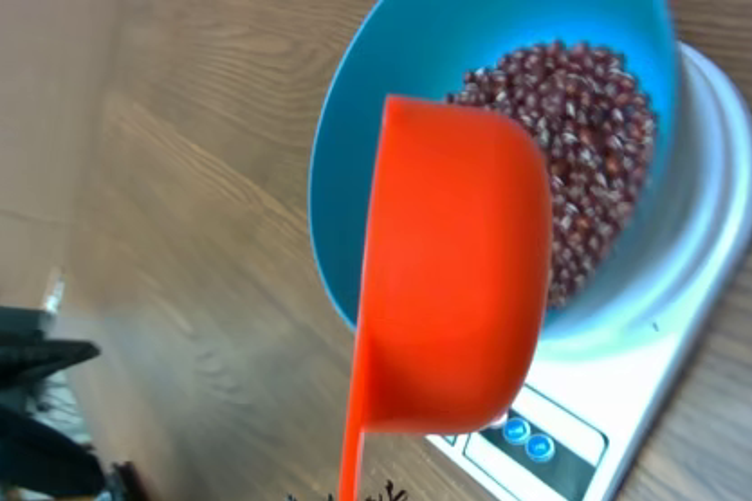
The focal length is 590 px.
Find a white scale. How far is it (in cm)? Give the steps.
Location: (550, 456)
Opposite edges: (502, 500), (749, 115)
Size in the image = √((749 - 502)² + (500 - 115)²) = 457 px
Physical size ≈ 19.5 cm
Distance from the camera = focal length × physical size / size in the image = 590 × 19.5 / 457 = 25.2 cm
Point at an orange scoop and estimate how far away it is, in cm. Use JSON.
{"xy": [455, 280], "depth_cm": 9.7}
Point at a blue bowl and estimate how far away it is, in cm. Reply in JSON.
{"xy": [426, 38], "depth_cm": 26.8}
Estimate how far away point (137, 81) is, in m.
0.763
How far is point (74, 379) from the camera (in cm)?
85.9
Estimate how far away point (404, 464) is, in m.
0.360
